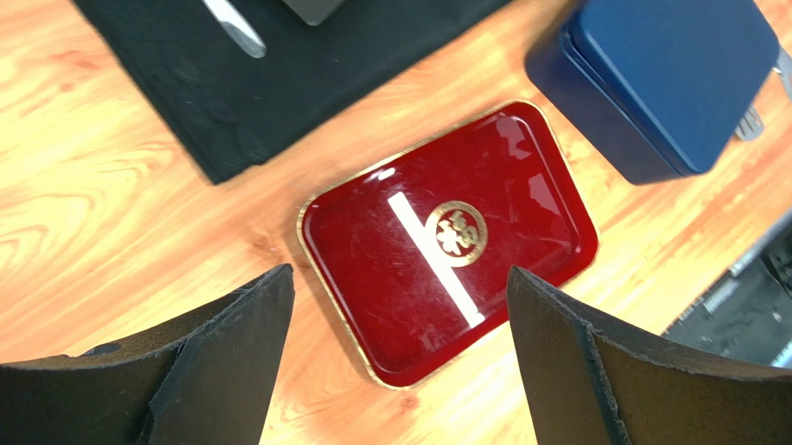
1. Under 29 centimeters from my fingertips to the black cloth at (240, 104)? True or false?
true
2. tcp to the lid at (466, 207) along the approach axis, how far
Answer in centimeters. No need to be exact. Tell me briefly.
16 centimeters.
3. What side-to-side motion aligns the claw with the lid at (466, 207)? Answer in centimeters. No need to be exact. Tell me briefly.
Maybe 6 centimeters to the right.
